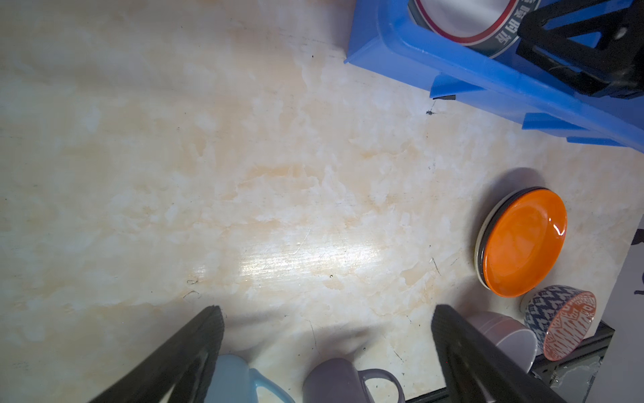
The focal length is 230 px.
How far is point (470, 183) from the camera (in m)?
0.30
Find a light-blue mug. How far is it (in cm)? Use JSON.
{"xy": [235, 382], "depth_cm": 21.4}
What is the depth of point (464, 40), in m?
0.22
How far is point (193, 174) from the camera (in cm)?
19.5
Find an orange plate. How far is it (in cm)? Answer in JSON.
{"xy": [524, 245], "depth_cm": 33.8}
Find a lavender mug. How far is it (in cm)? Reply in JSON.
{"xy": [334, 382], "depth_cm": 26.7}
